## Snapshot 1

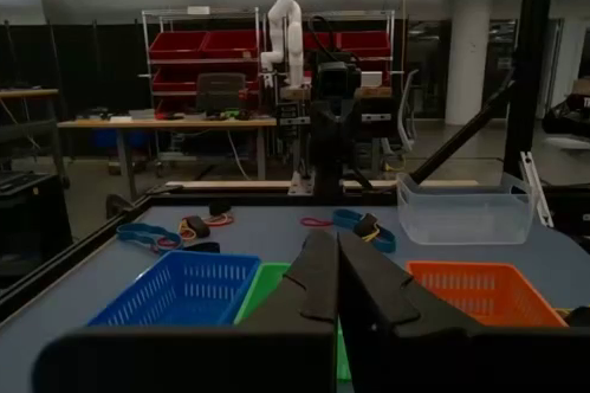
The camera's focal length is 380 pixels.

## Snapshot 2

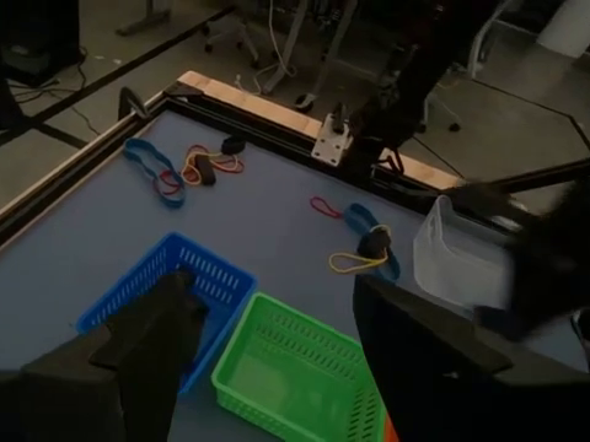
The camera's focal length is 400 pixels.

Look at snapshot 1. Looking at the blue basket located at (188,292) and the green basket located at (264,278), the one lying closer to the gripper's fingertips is the green basket.
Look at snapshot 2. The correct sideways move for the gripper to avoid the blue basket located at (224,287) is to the right.
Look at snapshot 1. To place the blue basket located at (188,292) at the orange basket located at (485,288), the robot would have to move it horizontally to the right in the image.
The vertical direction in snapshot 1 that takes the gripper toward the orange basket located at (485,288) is down.
